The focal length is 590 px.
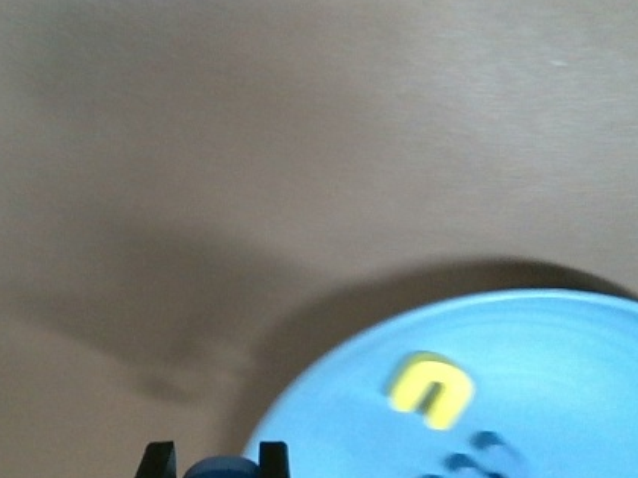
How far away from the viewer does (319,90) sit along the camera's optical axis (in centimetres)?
19.4

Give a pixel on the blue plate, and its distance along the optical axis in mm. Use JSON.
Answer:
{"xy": [587, 377], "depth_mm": 215}

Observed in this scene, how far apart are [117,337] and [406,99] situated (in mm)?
137

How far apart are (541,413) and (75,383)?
179 mm

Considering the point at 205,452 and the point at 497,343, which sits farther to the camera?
the point at 205,452

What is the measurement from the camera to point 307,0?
0.186m

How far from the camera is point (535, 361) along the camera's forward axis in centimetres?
21.4

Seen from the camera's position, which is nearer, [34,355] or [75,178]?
[75,178]

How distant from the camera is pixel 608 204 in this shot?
0.663 feet

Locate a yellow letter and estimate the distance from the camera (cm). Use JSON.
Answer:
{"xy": [430, 390], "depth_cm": 21.7}

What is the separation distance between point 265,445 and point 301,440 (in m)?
0.071

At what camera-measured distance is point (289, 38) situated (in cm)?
18.9

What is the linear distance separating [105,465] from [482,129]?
197 mm

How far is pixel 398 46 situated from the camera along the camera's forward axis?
190mm

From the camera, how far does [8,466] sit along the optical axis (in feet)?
0.782

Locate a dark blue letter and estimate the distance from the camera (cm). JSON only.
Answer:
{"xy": [471, 477], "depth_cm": 22.0}

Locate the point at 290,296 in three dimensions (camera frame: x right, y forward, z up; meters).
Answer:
(-0.010, 0.213, -0.021)

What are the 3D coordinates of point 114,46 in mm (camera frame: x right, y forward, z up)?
(-68, 190, 64)

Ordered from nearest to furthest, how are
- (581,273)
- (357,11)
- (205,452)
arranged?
(357,11), (581,273), (205,452)

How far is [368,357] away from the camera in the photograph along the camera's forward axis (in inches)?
8.17
